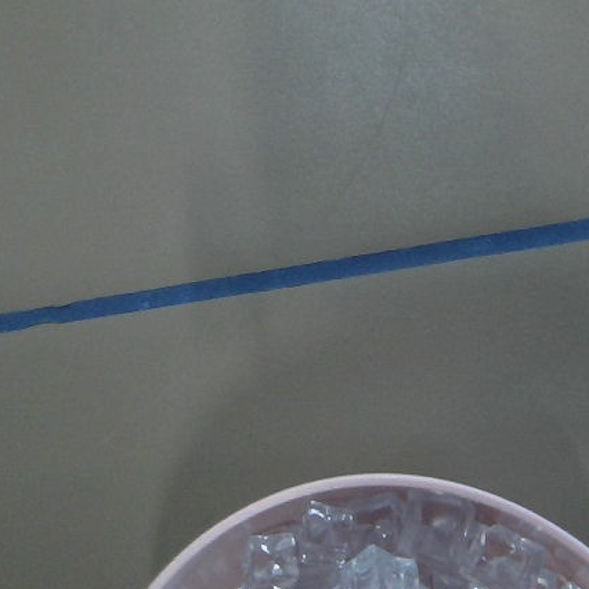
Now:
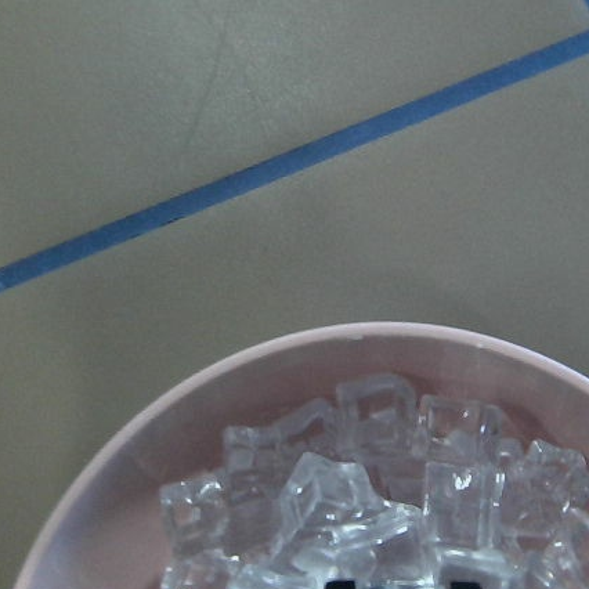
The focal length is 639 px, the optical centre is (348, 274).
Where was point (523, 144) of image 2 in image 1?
out of view
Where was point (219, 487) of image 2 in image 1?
[293, 542]
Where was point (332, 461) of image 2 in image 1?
[391, 554]
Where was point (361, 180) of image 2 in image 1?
[472, 289]
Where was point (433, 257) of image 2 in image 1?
[520, 376]
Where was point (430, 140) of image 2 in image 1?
[544, 267]
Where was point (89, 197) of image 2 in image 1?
[233, 246]
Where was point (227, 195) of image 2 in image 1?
[350, 273]
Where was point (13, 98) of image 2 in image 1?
[187, 142]
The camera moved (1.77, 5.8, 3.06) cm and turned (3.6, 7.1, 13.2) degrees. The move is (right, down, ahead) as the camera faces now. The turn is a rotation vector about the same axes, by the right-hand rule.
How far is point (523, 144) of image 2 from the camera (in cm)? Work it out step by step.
Match in image 1: out of view, so can't triangulate
Depth ≈ 27.8 cm
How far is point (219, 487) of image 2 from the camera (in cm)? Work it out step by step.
Match in image 1: (293, 542)
Lens distortion: small
With the camera's turn undone = (293, 542) rotated by (-3.6, -7.1, -13.2) degrees = (281, 609)
Shift in y = 609 - 487 = 122 px
Pixels from centre = 609 - 274 = 335 px
Depth = (focal length × move down - pixels from centre × move ahead) / shift = (639 × 5.8 - 335 × 3.06) / 122 = (3706.2 - 1025.1) / 122 = 2681.1 / 122 = 22.0 cm
